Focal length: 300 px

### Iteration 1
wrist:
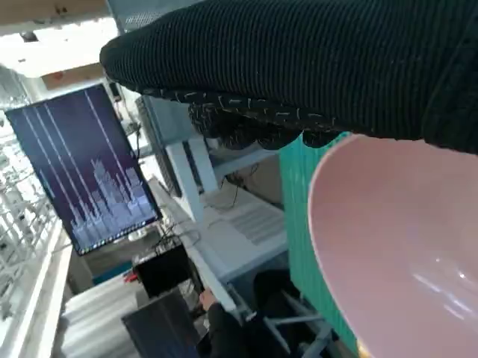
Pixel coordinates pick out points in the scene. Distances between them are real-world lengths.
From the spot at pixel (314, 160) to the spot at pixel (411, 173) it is 190 mm.
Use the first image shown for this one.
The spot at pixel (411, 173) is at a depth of 199 mm.

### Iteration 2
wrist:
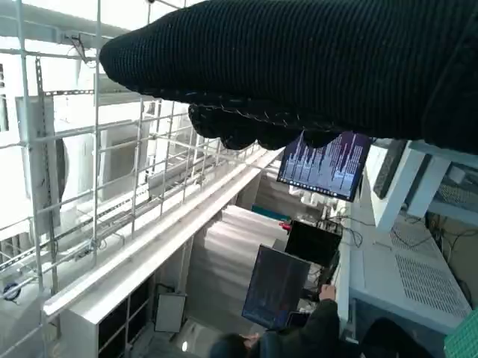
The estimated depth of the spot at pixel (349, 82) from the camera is 60 mm.
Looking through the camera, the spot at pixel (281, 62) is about 63 mm away.

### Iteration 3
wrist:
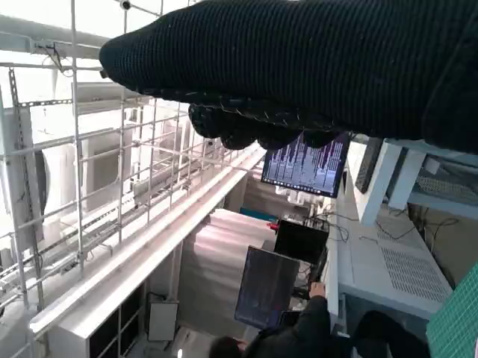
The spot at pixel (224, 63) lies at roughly 64 mm from the camera.
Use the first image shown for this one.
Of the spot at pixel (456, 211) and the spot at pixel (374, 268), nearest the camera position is the spot at pixel (456, 211).
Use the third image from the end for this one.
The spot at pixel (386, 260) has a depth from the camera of 231 mm.
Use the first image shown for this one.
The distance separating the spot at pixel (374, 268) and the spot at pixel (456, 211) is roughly 73 mm.
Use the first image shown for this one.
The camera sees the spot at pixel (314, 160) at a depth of 388 mm.
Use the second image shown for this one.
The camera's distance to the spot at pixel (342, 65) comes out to 59 mm.
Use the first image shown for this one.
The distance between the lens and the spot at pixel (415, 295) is 219 mm.
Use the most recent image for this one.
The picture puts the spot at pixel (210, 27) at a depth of 63 mm.
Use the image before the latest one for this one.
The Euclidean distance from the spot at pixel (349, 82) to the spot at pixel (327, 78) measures 4 mm.
